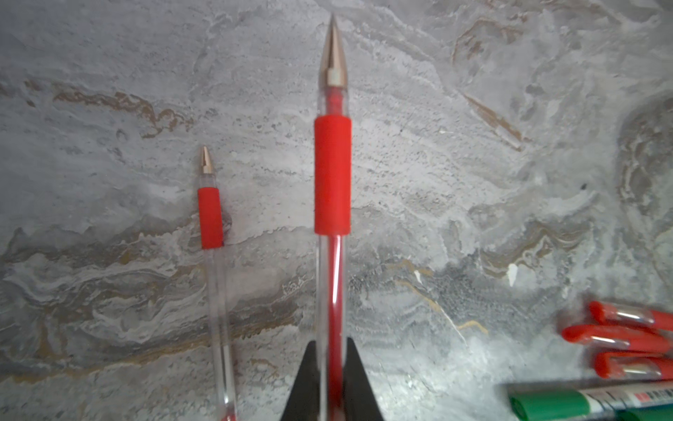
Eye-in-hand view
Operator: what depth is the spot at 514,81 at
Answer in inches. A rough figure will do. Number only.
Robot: 6
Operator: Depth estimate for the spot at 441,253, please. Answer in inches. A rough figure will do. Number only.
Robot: 6
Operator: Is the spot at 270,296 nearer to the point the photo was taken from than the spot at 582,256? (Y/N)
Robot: Y
